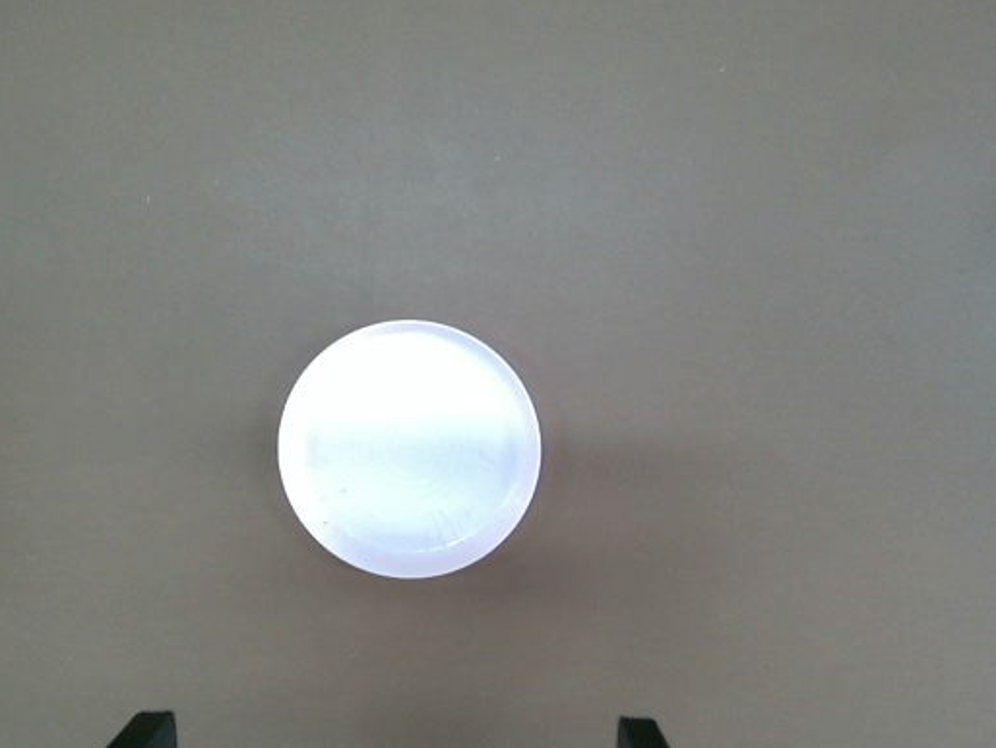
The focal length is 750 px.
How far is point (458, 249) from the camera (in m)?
0.523
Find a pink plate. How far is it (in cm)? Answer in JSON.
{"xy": [409, 473], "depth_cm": 54.8}
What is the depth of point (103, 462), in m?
0.550
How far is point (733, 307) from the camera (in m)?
0.531
